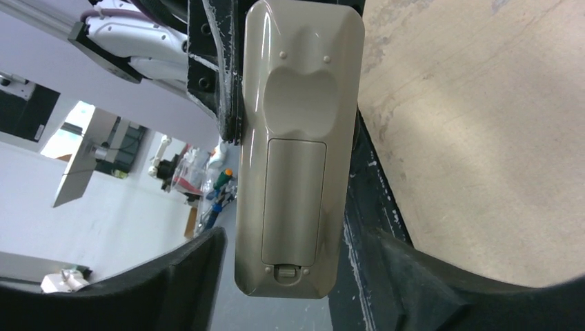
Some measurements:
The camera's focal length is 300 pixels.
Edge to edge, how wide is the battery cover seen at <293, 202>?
approx. 24 mm
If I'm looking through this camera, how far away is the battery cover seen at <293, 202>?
approx. 127 mm
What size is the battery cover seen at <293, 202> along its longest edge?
approx. 54 mm
